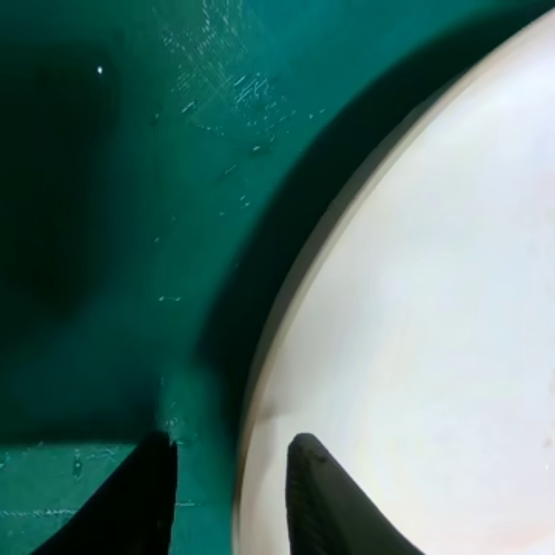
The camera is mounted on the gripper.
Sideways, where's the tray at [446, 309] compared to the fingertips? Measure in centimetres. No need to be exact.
5 cm right
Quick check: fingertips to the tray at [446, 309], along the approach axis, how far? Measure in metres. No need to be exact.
0.02 m
